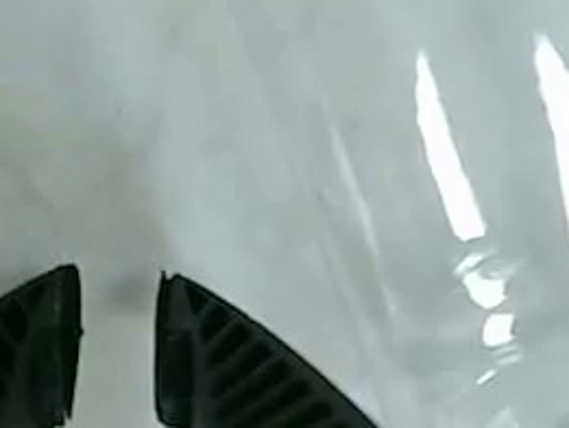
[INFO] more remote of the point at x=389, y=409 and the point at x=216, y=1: the point at x=389, y=409
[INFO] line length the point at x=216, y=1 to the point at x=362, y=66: 2.1 centimetres
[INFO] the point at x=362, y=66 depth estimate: 12.7 centimetres
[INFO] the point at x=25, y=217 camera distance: 12.7 centimetres
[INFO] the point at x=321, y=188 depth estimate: 13.2 centimetres
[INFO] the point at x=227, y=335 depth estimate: 11.8 centimetres
